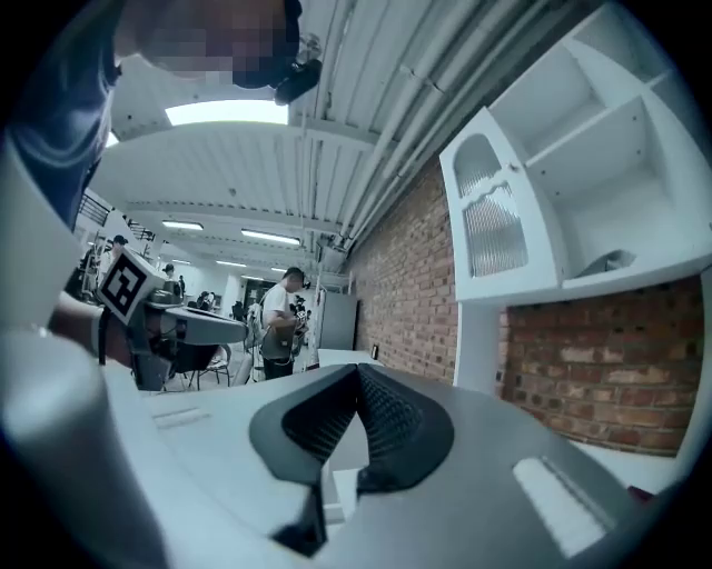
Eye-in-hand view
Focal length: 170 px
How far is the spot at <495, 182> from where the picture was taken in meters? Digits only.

0.36

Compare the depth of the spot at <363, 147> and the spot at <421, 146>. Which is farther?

spot at <363, 147>

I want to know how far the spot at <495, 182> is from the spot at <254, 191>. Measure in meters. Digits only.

3.04

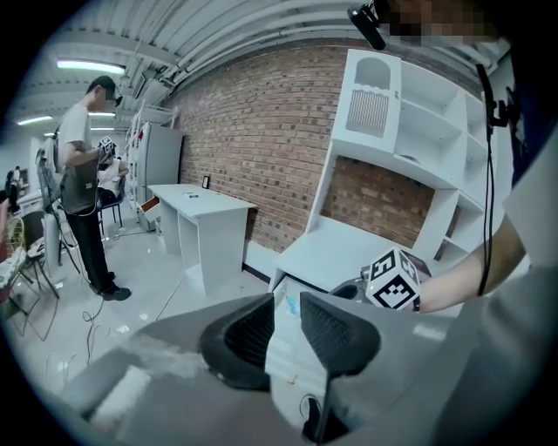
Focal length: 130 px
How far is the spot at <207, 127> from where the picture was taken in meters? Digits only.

1.25

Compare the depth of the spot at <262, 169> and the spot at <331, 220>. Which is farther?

spot at <262, 169>

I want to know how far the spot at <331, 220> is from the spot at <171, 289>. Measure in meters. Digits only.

1.38

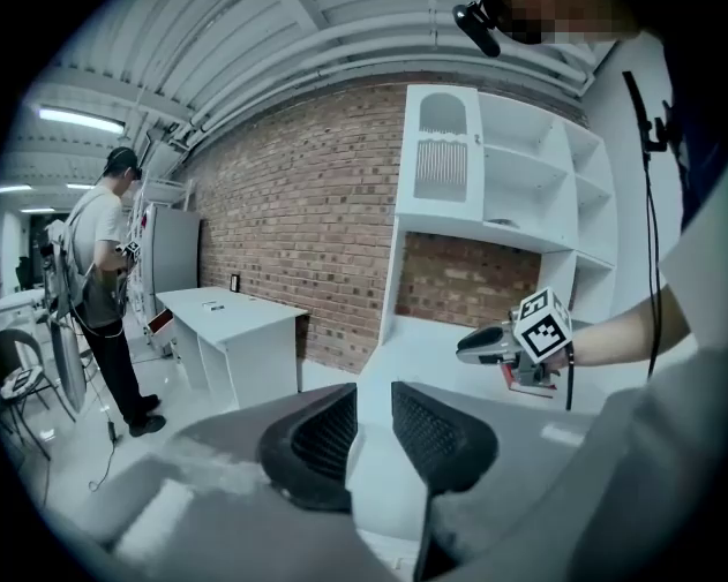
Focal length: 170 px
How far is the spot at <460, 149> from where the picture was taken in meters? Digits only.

0.47

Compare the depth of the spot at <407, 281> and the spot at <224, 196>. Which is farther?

spot at <224, 196>

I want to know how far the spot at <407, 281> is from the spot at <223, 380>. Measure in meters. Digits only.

1.24

